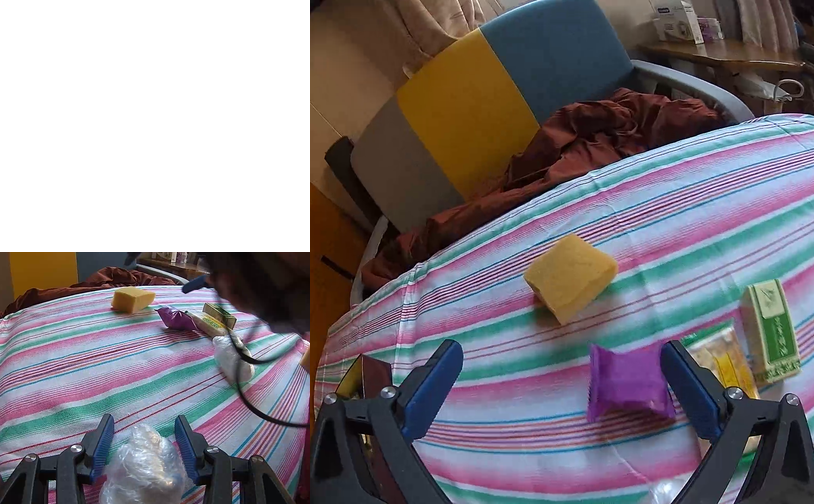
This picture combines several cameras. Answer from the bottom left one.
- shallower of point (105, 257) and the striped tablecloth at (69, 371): The striped tablecloth at (69, 371)
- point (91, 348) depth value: 0.186 m
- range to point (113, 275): 0.506 m
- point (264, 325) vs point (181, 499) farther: Point (264, 325)
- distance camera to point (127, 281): 0.554 m
